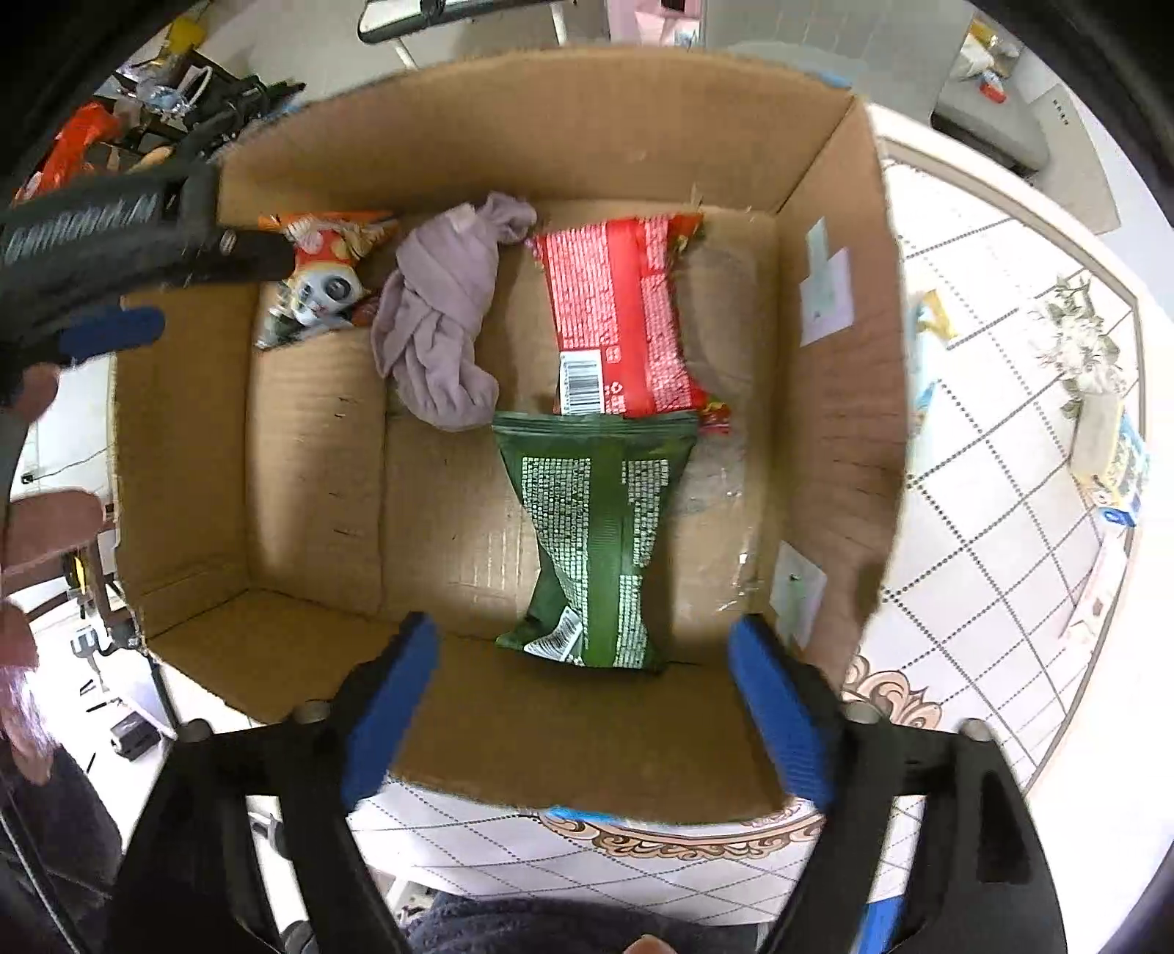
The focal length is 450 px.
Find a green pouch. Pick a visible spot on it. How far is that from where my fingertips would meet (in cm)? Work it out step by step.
Where the fingertips would meet: pixel (587, 623), depth ~ 12.9 cm
Green pouch: pixel (593, 481), depth ~ 16.9 cm
Ahead = object depth - fingertip depth = 16.9 - 12.9 = 4.0 cm
Right of the fingertips ~ 0.3 cm
Down from the fingertips ~ -4.3 cm
Straight-line distance = sqrt(ahead**2 + right**2 + down**2) = sqrt(4.0**2 + 0.3**2 + (-4.3)**2) = 5.9 cm
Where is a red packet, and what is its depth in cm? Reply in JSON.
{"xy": [621, 362], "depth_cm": 17.3}
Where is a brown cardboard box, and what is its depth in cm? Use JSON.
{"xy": [287, 514], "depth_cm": 24.0}
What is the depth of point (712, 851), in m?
0.260
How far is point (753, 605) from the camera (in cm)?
20.4
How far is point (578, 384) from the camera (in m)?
0.179
